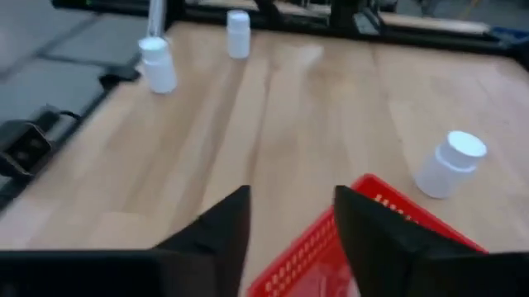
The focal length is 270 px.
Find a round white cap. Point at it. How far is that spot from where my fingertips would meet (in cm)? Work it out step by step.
Where the fingertips would meet: at (291, 196), depth ≈ 10.9 cm
Round white cap: at (464, 148), depth ≈ 25.5 cm
Forward = object depth − fingertip depth = 25.5 − 10.9 = 14.6 cm
Right of the fingertips ≈ 18.1 cm
Down from the fingertips ≈ -2.0 cm
Total distance = √(forward² + right² + down²) = √(14.6² + 18.1² + (-2.0)²) = 23.3 cm
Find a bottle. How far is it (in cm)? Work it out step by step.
Pixel: (450, 165)
Opposite edges: (427, 194), (475, 136)
Size in the image = √((475 − 427)² + (194 − 136)²) = 75 px
Physical size ≈ 7.7 cm
Depth = focal length × physical size ÷ size in the image = 270 × 7.7 ÷ 75 = 27.7 cm
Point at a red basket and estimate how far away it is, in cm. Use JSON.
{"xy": [309, 272], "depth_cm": 23.4}
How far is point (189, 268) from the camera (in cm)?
4.4
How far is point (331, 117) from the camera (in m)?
0.39
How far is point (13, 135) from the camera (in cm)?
26.0
